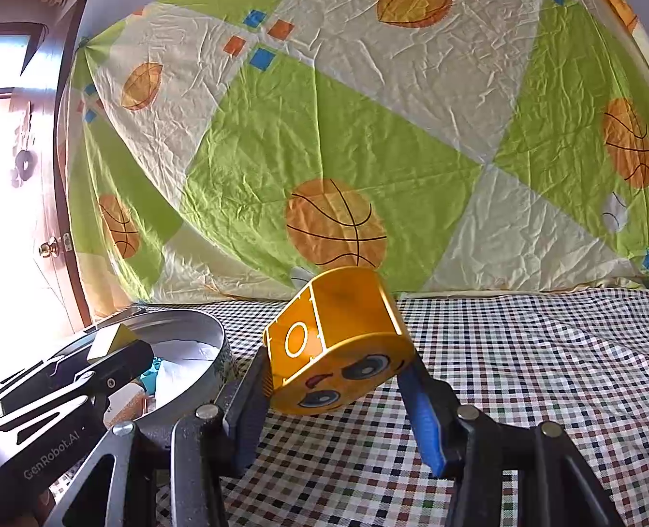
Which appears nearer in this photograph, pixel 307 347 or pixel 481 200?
pixel 307 347

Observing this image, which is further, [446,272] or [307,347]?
[446,272]

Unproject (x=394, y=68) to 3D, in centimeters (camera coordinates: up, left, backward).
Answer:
(29.1, -10.0, -36.5)

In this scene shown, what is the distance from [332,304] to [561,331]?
1.155ft

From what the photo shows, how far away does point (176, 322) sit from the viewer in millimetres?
376

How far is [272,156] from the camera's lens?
17.53 inches

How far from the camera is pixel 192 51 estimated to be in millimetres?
429

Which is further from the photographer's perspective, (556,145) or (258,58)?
(258,58)

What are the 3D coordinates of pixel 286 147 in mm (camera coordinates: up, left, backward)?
(180, 60, -436)

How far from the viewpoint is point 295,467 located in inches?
7.20

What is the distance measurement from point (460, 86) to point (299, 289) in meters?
0.432

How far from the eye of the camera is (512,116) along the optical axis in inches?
13.18

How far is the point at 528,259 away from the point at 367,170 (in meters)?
0.285

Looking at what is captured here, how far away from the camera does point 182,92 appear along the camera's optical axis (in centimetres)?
45.5

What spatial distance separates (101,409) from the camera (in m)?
0.093

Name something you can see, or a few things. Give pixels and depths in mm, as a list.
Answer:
- tin [187, 327]: 373 mm
- checkered tablecloth [525, 380]: 225 mm

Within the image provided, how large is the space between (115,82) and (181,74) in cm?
23.8

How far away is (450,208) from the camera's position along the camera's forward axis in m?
0.399
